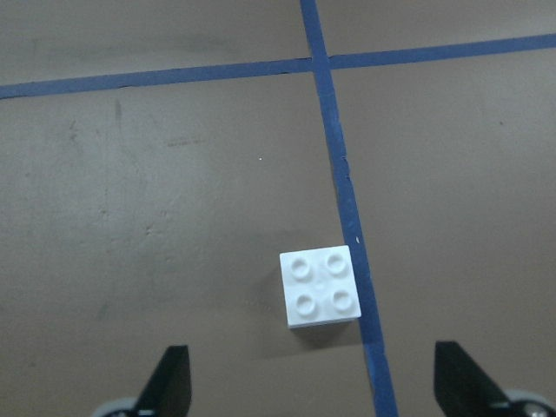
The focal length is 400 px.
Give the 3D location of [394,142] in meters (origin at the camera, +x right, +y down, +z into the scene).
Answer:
(0.064, -0.037, 0.225)

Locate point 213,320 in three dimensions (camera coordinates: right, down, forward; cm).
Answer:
(-3.2, 5.3, 19.1)

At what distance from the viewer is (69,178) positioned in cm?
21.6

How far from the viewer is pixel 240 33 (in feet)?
0.820

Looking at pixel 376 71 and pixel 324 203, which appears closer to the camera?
pixel 324 203

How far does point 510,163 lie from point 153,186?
0.194 meters

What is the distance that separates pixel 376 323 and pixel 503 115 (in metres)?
0.141

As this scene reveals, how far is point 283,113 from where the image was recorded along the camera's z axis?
23.1cm

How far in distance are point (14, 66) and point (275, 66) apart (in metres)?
0.156

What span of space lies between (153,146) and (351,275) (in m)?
0.128

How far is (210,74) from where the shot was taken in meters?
0.239

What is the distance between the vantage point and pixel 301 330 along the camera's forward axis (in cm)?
19.0

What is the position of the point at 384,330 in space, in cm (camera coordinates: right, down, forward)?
(4.9, 5.8, 19.1)

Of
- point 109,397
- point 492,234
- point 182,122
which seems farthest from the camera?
point 182,122

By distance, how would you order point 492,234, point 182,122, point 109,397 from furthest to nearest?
point 182,122
point 492,234
point 109,397

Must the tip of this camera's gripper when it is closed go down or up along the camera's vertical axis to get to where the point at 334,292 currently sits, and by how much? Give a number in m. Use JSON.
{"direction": "up", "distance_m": 0.021}

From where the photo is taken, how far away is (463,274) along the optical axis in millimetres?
200

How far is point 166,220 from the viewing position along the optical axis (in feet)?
0.683

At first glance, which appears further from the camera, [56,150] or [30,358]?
[56,150]

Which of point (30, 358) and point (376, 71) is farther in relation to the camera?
point (376, 71)

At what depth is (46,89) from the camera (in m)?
0.234

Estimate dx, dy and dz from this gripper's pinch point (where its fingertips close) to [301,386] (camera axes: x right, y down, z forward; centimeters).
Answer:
(-0.2, 2.2, 2.2)

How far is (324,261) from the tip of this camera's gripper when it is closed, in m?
0.041

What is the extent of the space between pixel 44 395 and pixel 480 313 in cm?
20.5

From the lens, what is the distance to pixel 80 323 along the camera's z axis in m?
0.190

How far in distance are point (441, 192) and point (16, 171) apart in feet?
0.750

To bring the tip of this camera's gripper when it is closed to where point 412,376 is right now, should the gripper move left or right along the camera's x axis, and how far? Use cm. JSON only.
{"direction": "right", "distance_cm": 4.9}
